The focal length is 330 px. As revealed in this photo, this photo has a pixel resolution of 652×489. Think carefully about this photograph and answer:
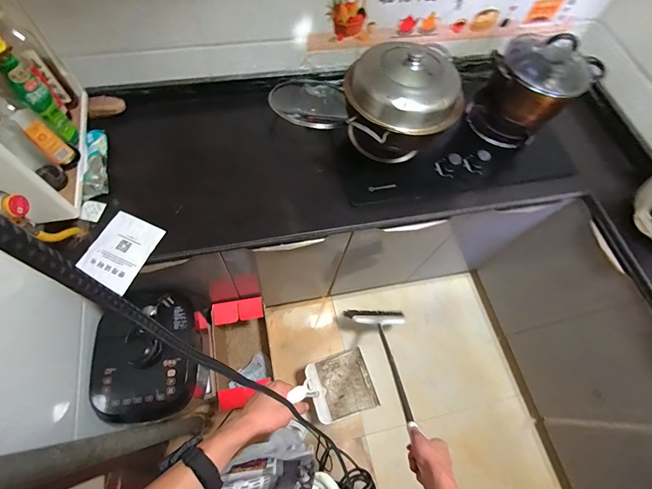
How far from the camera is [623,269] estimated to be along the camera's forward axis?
95.1 centimetres

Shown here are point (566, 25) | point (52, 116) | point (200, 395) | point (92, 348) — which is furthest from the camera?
point (566, 25)

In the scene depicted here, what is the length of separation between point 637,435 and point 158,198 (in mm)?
1888

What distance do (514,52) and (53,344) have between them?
1.46 meters

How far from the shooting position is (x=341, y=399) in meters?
1.26

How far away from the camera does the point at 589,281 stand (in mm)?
1169

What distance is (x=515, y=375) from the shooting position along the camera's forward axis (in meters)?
1.46

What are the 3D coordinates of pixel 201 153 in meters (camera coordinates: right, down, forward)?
(-0.446, -0.323, 1.157)

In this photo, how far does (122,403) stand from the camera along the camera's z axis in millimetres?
800

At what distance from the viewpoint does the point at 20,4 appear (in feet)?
2.33

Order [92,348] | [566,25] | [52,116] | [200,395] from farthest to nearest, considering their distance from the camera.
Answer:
[566,25] > [200,395] > [92,348] > [52,116]

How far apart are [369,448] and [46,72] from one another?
160.6 cm

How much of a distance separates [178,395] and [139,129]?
0.81 meters

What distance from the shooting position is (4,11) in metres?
0.69

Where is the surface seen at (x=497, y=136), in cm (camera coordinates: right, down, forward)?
(53.8, -33.7, 105.8)

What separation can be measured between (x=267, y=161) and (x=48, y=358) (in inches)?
32.21

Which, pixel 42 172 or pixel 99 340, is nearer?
pixel 42 172

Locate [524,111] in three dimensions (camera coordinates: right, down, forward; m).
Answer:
(0.552, -0.370, 0.945)

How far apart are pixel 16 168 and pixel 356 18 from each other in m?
0.93

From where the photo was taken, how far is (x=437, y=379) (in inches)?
55.26

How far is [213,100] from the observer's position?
1.05 metres

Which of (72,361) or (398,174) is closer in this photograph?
(72,361)

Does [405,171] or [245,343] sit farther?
[245,343]
